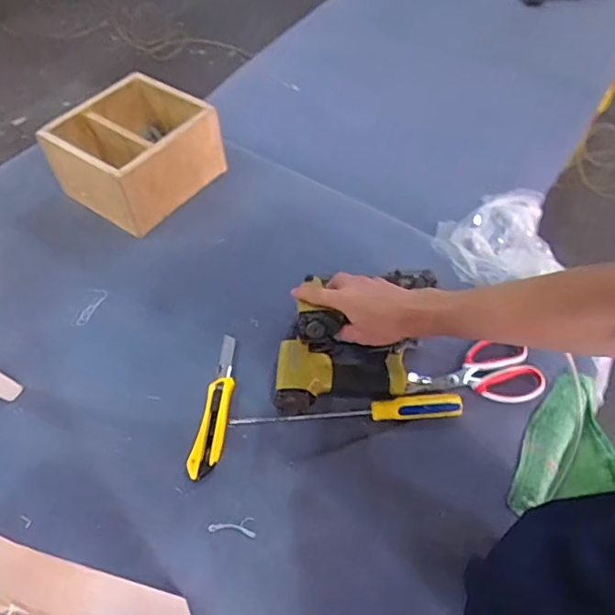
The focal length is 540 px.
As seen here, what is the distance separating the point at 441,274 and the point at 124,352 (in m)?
0.493

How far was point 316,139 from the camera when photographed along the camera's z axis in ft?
4.437

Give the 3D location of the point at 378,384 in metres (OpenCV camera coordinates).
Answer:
(0.093, 0.100, 0.703)

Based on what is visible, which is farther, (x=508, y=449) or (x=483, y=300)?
(x=508, y=449)

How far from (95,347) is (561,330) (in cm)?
60.0

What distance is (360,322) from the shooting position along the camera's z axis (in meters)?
0.603

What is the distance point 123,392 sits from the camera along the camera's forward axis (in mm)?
723

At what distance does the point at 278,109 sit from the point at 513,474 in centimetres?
98.4

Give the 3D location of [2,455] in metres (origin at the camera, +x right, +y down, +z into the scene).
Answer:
(-0.376, 0.182, 0.660)

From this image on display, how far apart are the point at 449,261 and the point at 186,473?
1.651 ft

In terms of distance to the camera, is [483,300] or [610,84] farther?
[610,84]

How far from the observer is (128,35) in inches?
88.44

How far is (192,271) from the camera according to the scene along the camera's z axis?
33.90 inches

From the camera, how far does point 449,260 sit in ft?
2.797

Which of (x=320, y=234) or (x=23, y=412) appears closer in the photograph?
(x=23, y=412)

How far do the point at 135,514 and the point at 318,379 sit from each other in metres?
0.272

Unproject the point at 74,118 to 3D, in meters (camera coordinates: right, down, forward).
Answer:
(-0.376, -0.304, 0.866)

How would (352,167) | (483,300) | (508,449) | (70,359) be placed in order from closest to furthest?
(483,300), (508,449), (70,359), (352,167)

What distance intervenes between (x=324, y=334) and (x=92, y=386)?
33.4 cm

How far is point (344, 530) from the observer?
2.021 ft

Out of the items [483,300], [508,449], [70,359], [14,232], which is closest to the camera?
[483,300]

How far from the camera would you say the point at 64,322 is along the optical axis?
2.582 feet

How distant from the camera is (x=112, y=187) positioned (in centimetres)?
81.1
